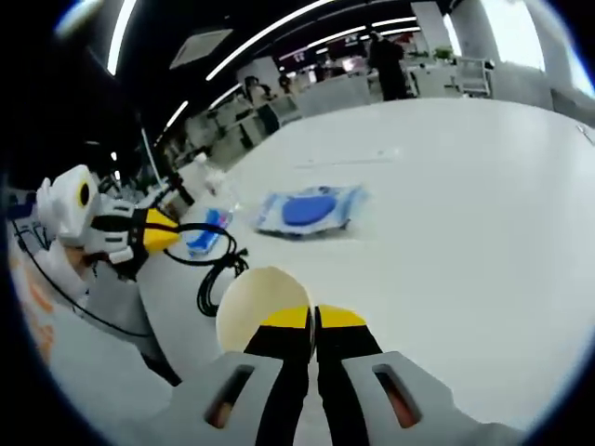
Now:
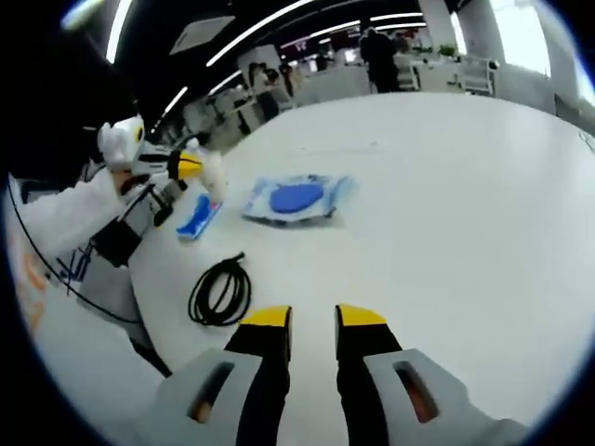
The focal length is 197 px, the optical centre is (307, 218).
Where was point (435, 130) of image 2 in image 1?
[439, 136]
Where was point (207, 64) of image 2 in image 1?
[207, 78]
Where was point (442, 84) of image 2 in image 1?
[440, 87]
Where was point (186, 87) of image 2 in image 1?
[186, 102]
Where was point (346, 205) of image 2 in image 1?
[359, 216]
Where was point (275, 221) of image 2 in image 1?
[289, 234]
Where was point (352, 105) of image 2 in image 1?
[355, 115]
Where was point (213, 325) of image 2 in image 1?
hidden
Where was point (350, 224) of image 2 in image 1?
[364, 234]
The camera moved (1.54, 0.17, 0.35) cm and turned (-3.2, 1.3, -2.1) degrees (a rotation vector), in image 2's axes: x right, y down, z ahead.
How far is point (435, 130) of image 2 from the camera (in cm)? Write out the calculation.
Same point in image 1: (439, 136)
Lens distortion: too large to triangulate
Estimated depth: about 37.6 cm
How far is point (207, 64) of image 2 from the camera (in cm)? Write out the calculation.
Same point in image 1: (207, 78)
Lens distortion: too large to triangulate
Estimated depth: about 323.6 cm
